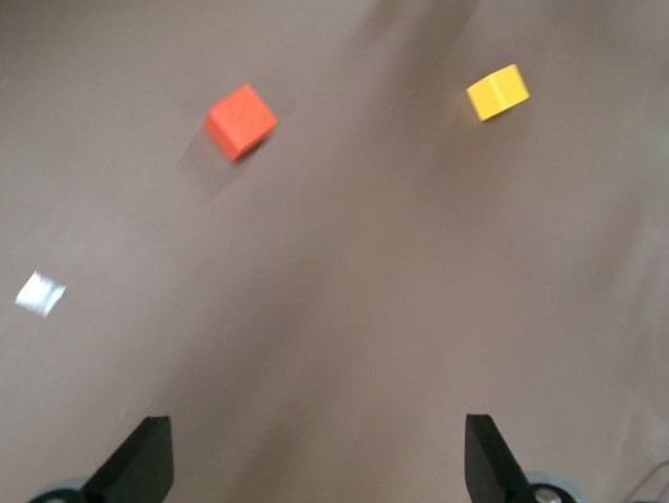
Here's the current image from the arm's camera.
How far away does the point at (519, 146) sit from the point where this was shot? approx. 70 centimetres
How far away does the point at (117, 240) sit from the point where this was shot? approx. 49 centimetres
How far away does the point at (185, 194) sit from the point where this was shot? approx. 52 centimetres
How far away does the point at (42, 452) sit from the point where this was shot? approx. 45 centimetres
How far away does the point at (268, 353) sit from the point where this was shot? approx. 53 centimetres
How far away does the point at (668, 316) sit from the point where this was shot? approx. 79 centimetres
